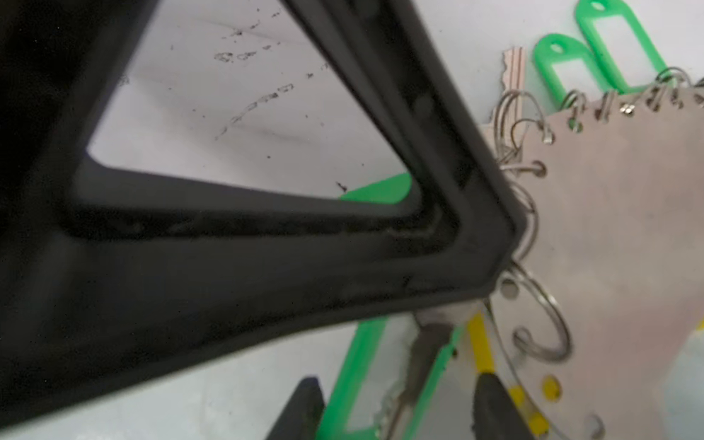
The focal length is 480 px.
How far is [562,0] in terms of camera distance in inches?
6.53

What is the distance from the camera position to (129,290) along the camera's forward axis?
5.2 centimetres

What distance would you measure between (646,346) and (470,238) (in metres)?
0.09

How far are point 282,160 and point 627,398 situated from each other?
0.12 m

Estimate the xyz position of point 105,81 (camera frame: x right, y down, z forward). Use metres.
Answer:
(-0.020, -0.011, 0.039)

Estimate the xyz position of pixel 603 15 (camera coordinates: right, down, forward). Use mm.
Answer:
(95, -72, 163)

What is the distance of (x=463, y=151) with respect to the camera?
6.1 cm

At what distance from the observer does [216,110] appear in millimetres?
158

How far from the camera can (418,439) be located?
0.13 metres

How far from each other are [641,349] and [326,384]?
0.09 m

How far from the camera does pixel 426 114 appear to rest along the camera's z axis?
2.21 inches

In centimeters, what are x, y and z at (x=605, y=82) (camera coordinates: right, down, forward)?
(8.9, -4.5, 15.5)

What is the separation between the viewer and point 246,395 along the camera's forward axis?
0.446 feet

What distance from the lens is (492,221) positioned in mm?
70

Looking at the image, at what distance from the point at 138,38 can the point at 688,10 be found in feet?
0.67

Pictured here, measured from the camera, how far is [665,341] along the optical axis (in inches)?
5.11

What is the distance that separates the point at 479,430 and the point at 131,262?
2.93 inches
